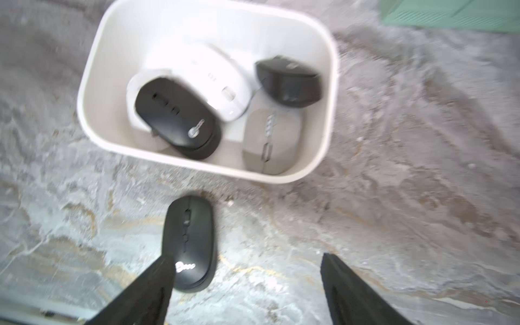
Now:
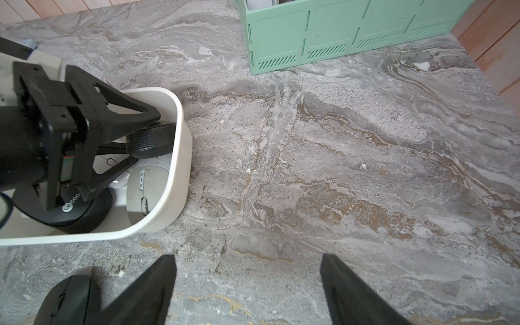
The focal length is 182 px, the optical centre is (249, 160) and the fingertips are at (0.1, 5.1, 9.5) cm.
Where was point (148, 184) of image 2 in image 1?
[276, 131]
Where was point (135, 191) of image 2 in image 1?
[258, 134]
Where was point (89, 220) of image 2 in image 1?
[206, 148]
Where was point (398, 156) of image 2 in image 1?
[506, 165]
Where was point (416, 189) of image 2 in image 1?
[510, 199]
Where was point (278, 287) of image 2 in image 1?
[370, 246]
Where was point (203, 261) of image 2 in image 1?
[308, 211]
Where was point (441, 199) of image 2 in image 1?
out of view
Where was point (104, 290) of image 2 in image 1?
[215, 213]
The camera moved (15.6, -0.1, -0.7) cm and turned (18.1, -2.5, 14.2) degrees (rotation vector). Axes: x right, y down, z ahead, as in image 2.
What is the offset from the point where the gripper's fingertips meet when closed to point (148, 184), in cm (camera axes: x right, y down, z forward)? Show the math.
Same point in image 1: (276, 131)
Lens distortion: small
With the camera's turn undone = (276, 131) rotated by (-18.1, 2.5, -14.2) degrees = (283, 182)
Shift in x = 283 − 148 = 135 px
Pixels from centre = 283 − 249 = 34 px
Depth = (focal length × move right − pixels from centre × move ahead) ÷ shift = (182 × 15.6 − 34 × (-0.7)) ÷ 135 = (2839.2 − (-23.8)) ÷ 135 = 2863 ÷ 135 = 21.2 cm
Right of the camera ≈ -11.8 cm
Down from the camera ≈ 2.6 cm
From the fingertips = (right, down, depth) − fingertips = (-11.8, 2.6, 21.2) − (0.1, 5.1, 9.5) = (-11.9, -2.5, 11.7) cm
Between the fingers? no
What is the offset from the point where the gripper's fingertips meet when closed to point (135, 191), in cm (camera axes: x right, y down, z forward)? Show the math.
Same point in image 1: (258, 134)
Lens distortion: small
With the camera's turn undone = (258, 134) rotated by (-18.1, 2.5, -14.2) degrees = (266, 189)
Shift in x = 266 − 135 = 131 px
Pixels from centre = 266 − 249 = 17 px
Depth = (focal length × move right − pixels from centre × move ahead) ÷ shift = (182 × 15.6 − 17 × (-0.7)) ÷ 131 = (2839.2 − (-11.9)) ÷ 131 = 2851.1 ÷ 131 = 21.8 cm
Right of the camera = (x − centre x) × depth ÷ focal length = (135 − 249) × 21.8 ÷ 182 = -13.7 cm
Down from the camera = (y − centre y) × depth ÷ focal length = (191 − 160) × 21.8 ÷ 182 = 3.7 cm
From the fingertips = (right, down, depth) − fingertips = (-13.7, 3.7, 21.8) − (0.1, 5.1, 9.5) = (-13.8, -1.4, 12.3) cm
Between the fingers? no
